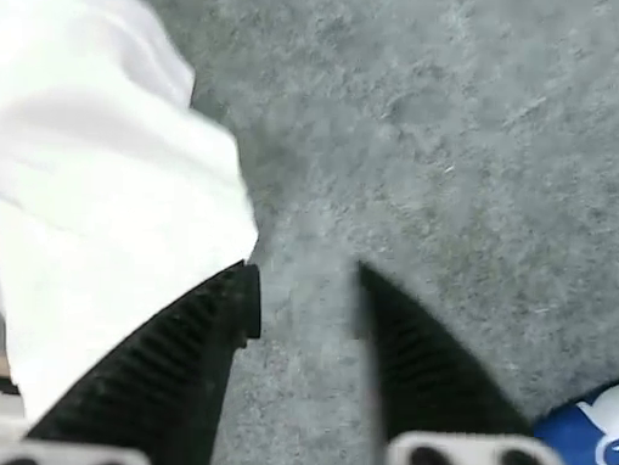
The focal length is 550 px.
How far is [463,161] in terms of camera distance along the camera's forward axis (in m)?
0.224

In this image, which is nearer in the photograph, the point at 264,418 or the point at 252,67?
the point at 252,67

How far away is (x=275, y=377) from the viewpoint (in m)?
0.266

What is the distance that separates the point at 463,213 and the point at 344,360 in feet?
0.290

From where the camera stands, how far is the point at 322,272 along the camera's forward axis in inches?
9.57

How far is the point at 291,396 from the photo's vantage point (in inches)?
10.67

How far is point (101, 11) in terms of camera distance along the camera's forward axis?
0.174 metres

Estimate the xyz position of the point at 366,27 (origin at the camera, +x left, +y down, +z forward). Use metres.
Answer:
(-0.021, -0.075, 0.201)

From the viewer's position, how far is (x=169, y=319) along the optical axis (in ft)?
0.357

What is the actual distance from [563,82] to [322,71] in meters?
0.092

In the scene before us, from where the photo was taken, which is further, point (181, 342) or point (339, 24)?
point (339, 24)

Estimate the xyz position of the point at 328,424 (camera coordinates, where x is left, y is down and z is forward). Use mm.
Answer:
(-9, 95, 280)

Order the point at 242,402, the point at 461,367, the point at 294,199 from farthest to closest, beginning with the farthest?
the point at 242,402
the point at 294,199
the point at 461,367

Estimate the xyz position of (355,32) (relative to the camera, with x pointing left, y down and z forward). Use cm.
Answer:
(-1.7, -7.4, 20.1)

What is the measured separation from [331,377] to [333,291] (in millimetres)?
47

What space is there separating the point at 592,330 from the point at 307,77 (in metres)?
0.177

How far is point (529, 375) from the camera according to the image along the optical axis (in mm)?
273

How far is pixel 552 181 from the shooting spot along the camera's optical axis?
230 millimetres

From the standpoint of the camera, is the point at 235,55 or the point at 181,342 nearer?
the point at 181,342

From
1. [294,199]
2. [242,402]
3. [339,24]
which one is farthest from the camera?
[242,402]

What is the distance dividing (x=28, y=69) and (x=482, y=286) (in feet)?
0.650

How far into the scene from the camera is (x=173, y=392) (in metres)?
0.093

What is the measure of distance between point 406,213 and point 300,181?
0.153 ft
